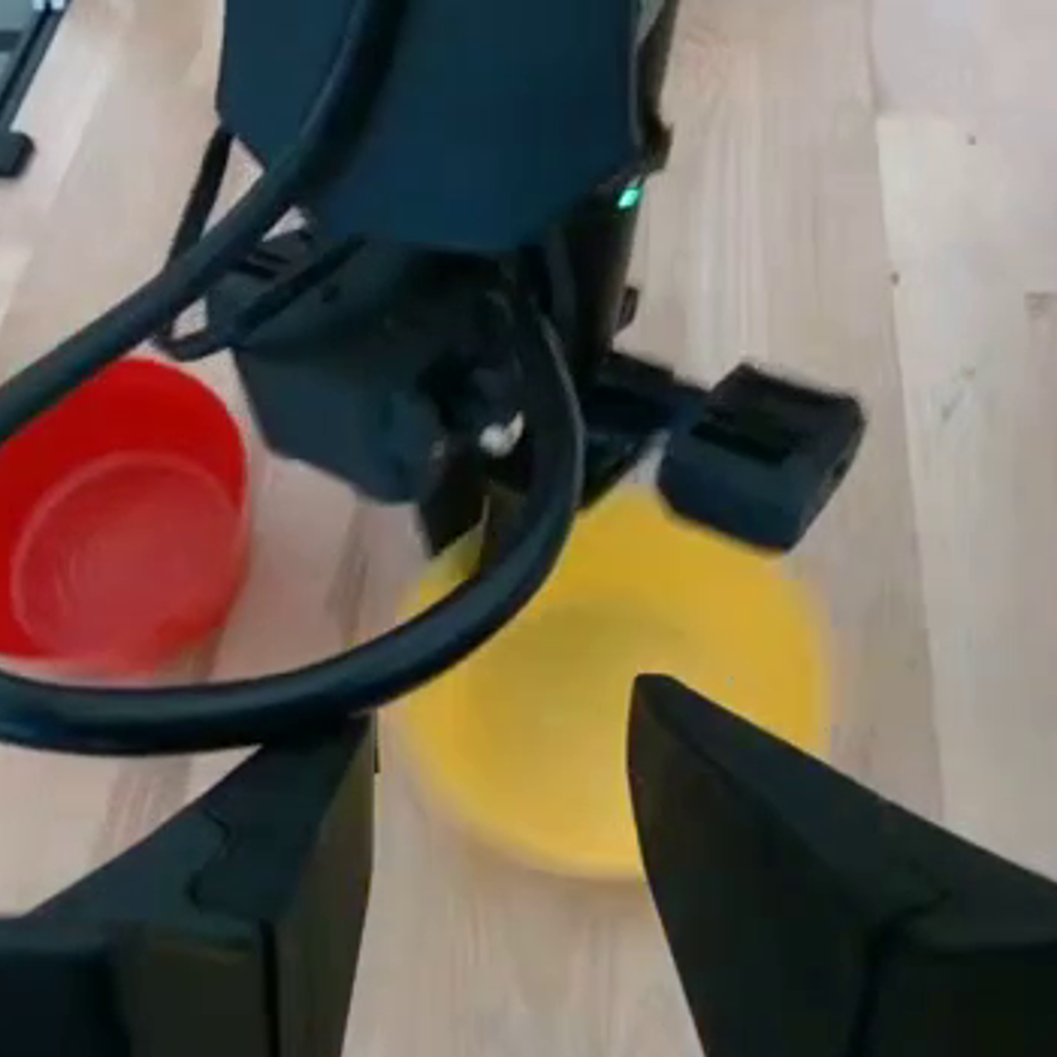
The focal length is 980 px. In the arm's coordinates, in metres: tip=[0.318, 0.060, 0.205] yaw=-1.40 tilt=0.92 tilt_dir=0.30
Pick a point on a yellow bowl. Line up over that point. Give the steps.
Yellow bowl: pixel (542, 735)
Where the gripper would land: (557, 982)
Error right in the picture ≈ 0.001 m
Error up in the picture ≈ 0.072 m
Picture right, in the arm's axes = (cos(yaw), sin(yaw)) = (cos(-1.40), sin(-1.40)) = (0.170, -0.985)
Picture up, in the arm's axes = (-sin(yaw), cos(yaw)) = (0.985, 0.170)
Move = error right · picture right + error up · picture up = 0.001 · (0.170, -0.985) + 0.072 · (0.985, 0.170) = (0.071, 0.011) m
New position = tip + move = (0.318, 0.060) + (0.071, 0.011) = (0.389, 0.071) m
Length of the move = √(0.071² + 0.011²) = 0.072 m
Lined up already (within 0.02 m)? 0.072 ≥ 0.02, so no
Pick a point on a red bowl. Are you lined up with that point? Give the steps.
Red bowl: pixel (98, 545)
Where the gripper would land: (557, 982)
Error right in the picture ≈ -0.160 m
Error up in the picture ≈ 0.155 m
Picture right, in the arm's axes = (cos(yaw), sin(yaw)) = (cos(-1.40), sin(-1.40)) = (0.170, -0.985)
Picture up, in the arm's axes = (-sin(yaw), cos(yaw)) = (0.985, 0.170)
Move = error right · picture right + error up · picture up = -0.160 · (0.170, -0.985) + 0.155 · (0.985, 0.170) = (0.125, 0.184) m
New position = tip + move = (0.318, 0.060) + (0.125, 0.184) = (0.443, 0.244) m
Length of the move = √(0.125² + 0.184²) = 0.222 m
Lined up (within 0.02 m)? 0.222 ≥ 0.02, so no
